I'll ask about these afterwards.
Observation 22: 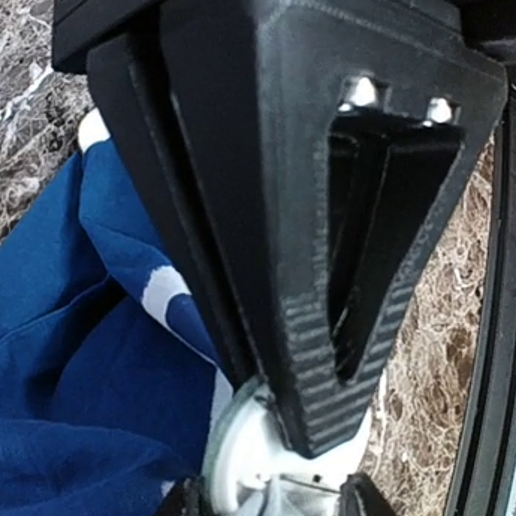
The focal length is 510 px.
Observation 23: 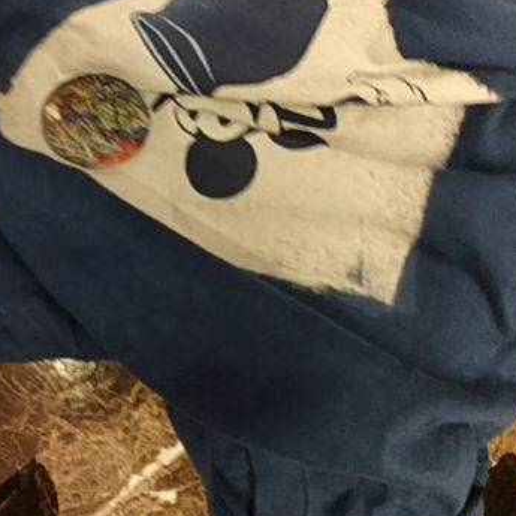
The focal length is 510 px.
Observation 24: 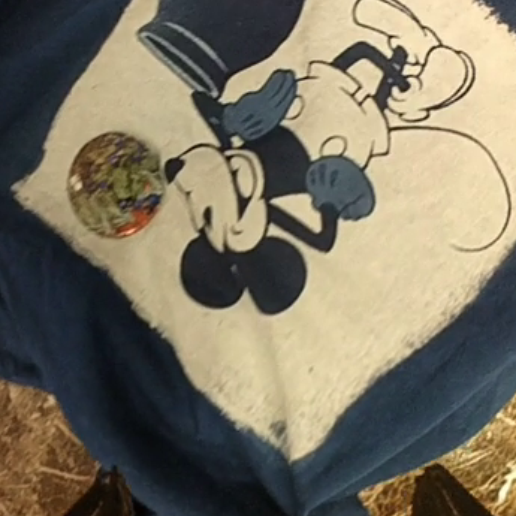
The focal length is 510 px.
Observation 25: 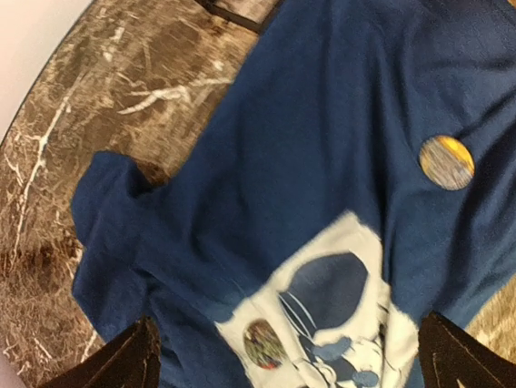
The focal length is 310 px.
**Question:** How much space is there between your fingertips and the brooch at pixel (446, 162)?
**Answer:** 184 millimeters

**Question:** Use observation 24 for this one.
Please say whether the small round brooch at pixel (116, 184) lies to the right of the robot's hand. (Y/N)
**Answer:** N

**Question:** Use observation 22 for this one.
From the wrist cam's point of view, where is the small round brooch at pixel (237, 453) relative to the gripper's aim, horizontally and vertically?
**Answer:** left 6 millimeters, up 19 millimeters

